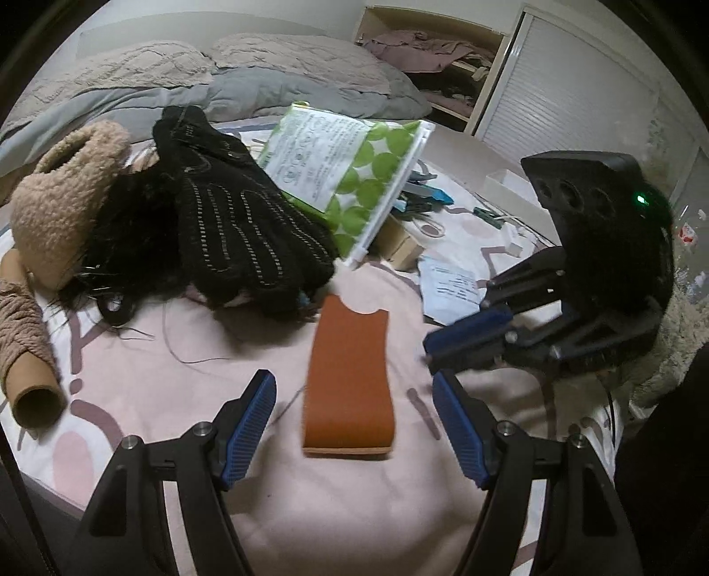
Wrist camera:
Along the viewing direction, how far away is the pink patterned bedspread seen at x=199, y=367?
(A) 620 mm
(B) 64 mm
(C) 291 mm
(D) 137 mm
D
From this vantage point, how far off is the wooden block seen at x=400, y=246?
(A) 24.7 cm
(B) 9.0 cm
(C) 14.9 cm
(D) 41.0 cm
A
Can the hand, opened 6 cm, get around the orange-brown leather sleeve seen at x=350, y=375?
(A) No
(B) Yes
B
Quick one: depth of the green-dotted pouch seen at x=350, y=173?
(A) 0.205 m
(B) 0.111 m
A
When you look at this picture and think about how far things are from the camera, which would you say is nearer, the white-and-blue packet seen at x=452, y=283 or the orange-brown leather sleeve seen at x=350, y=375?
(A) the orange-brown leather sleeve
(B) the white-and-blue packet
A
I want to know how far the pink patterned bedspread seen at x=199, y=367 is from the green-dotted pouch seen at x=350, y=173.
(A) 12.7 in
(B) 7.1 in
B
